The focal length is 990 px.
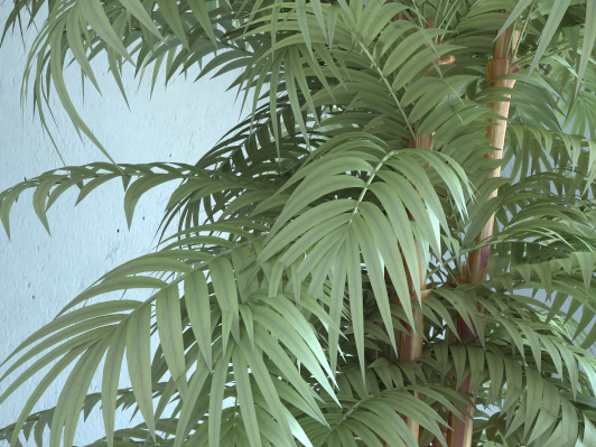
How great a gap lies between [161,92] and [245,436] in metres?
1.45

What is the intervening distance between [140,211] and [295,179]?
125cm

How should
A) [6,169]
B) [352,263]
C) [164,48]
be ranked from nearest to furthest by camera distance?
[352,263] → [164,48] → [6,169]

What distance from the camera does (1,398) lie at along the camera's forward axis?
715 mm

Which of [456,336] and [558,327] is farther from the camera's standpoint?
[558,327]

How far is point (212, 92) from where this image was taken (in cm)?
215

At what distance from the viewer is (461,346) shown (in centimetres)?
102

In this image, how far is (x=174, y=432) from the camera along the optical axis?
0.92 m

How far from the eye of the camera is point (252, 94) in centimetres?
221

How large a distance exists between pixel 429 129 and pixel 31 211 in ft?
3.70

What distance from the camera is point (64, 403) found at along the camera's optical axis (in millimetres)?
701

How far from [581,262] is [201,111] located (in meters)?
1.32

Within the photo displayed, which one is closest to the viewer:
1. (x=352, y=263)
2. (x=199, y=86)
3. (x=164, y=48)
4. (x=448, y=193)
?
(x=352, y=263)

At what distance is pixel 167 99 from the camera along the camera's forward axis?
2093 millimetres

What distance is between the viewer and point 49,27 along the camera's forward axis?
2.40 feet

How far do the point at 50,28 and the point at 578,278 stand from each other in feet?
2.03

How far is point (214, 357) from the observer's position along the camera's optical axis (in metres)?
0.72

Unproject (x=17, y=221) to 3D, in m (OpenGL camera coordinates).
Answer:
(-0.54, 0.00, -1.92)

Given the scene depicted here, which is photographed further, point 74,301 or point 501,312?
point 501,312

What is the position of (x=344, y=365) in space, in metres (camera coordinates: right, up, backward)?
(0.05, -0.16, -1.13)

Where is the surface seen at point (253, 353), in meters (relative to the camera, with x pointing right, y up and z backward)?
(-0.03, -0.09, -0.72)

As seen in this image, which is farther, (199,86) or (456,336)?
(199,86)

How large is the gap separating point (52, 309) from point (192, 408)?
1.32 meters
